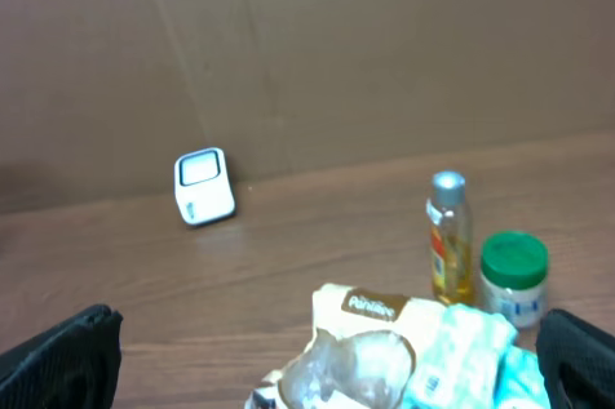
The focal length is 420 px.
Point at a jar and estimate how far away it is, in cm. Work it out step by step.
Pixel: (514, 252)
Edge pixels: (514, 231), (514, 325)
Span in the image = 325 - 231 = 94 px
True span: about 9.8 cm
Depth = focal length * true span / span in the image = 420 * 9.8 / 94 = 43.8 cm
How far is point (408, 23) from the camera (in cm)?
67.6
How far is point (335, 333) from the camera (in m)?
0.46
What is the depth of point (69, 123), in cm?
80.0
